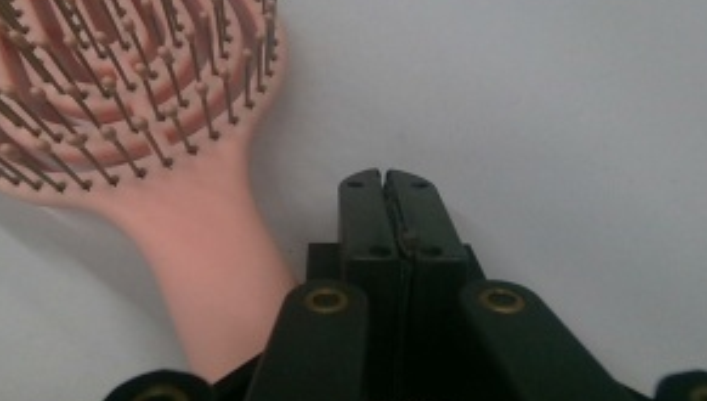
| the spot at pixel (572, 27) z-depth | 13.9 cm |
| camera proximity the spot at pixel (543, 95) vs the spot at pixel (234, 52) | the spot at pixel (234, 52) |
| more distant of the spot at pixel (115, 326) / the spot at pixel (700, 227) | the spot at pixel (700, 227) |
